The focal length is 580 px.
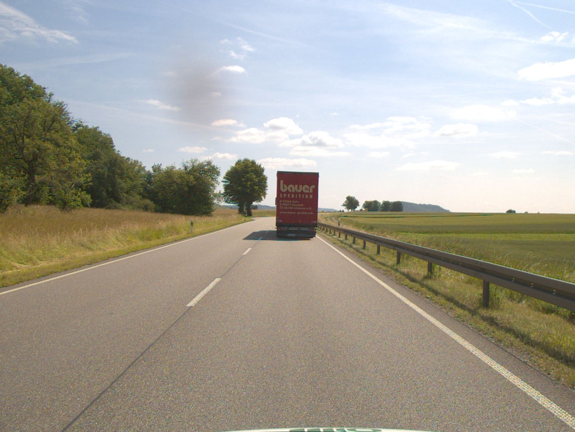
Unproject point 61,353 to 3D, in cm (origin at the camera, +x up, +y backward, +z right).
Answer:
(-144, -645, -247)

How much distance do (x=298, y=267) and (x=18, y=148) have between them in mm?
48192

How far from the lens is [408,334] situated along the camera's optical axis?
7.41m

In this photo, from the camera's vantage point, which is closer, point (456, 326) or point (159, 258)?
point (456, 326)

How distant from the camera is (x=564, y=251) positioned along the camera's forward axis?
47160mm

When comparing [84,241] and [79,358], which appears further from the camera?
[84,241]

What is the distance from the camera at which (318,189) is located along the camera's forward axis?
34.3m

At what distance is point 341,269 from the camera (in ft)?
54.0

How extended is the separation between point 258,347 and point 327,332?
1219mm

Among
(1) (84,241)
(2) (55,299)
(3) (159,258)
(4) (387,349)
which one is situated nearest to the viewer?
(4) (387,349)

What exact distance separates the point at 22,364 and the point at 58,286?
658 centimetres

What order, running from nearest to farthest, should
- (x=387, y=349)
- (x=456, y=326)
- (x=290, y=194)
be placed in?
(x=387, y=349)
(x=456, y=326)
(x=290, y=194)

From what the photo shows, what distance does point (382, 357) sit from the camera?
6.28 m

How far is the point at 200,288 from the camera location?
11.8 meters

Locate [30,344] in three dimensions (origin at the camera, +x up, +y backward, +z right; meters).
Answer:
(-1.43, -6.88, -3.01)

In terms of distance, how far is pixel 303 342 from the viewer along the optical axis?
6.89 meters

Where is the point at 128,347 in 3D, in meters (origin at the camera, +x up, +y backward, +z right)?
(-1.42, -6.62, -1.79)

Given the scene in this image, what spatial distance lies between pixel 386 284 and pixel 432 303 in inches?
109

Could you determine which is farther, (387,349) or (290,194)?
(290,194)

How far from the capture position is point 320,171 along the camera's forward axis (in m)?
34.6

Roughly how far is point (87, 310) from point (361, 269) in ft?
29.3

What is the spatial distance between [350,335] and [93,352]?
10.1 feet

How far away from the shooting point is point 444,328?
7.88 meters
